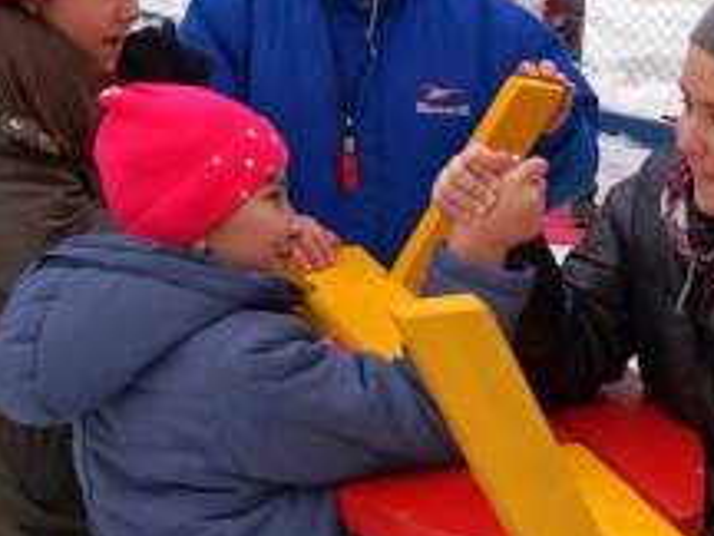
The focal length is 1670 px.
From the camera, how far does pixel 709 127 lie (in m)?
1.80

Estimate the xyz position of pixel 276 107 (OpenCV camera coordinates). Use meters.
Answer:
(-0.13, -0.28, 2.90)

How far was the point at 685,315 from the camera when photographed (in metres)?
1.98

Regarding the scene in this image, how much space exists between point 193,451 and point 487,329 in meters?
0.56

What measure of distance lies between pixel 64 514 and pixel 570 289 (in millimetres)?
906

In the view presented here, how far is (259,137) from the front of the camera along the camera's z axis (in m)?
2.05

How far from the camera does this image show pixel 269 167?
6.72 feet

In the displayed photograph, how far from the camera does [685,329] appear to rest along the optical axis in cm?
197

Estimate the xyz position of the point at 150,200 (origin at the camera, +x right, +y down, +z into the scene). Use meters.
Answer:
(-0.24, -0.08, 2.02)

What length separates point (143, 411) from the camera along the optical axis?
6.37 feet

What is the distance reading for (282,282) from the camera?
2.02 meters

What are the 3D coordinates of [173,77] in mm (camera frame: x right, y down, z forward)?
(-277, -294, 2631)

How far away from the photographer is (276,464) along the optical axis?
1858 millimetres

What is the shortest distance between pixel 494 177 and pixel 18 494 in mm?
961

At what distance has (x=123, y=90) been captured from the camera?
2.09 meters
